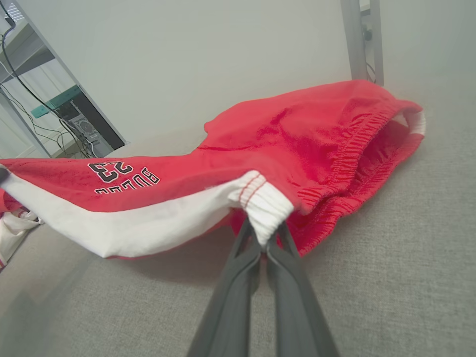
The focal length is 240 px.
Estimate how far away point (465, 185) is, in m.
0.159
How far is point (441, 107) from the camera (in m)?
0.233
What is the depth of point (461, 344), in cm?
10.6
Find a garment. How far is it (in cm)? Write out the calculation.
Pixel: (302, 150)
Edges: (51, 225), (416, 147)
Size in pixels = √((416 − 51)² + (225 − 147)²) = 373 px
True size ≈ 29.1 cm
Depth = focal length × true size ÷ size in pixels = 240 × 29.1 ÷ 373 = 18.7 cm
